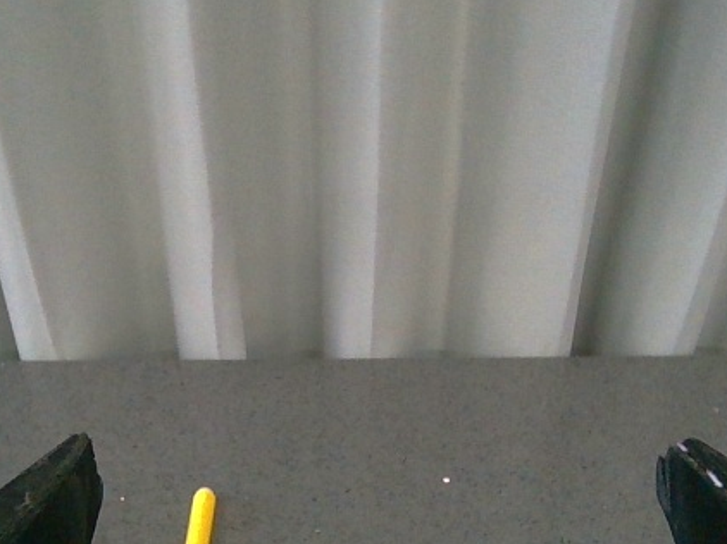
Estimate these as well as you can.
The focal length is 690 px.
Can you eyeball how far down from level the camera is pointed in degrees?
26

